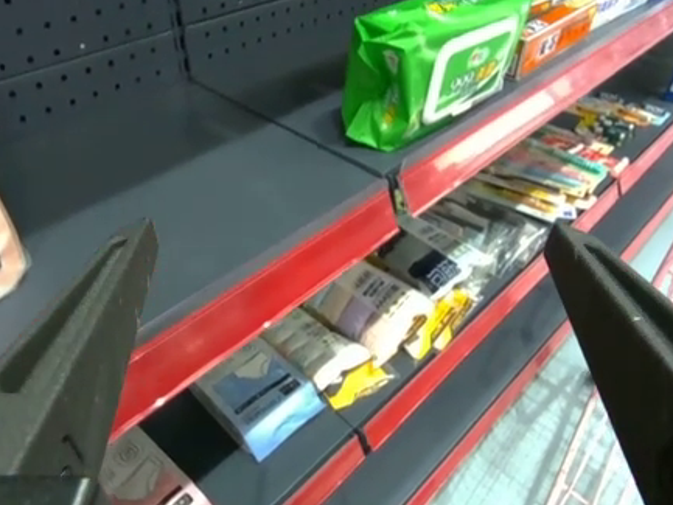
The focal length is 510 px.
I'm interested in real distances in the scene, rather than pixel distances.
Point x=36, y=14 and point x=280, y=191 sit about 294 millimetres from each other.
The range from the camera to point x=631, y=311 is 100 millimetres.
Point x=0, y=331 lies at roughly 305 millimetres from the camera.
Point x=58, y=131 is at a depth of 492 millimetres.
The estimated depth of point x=280, y=191 from the camera is 410 millimetres.
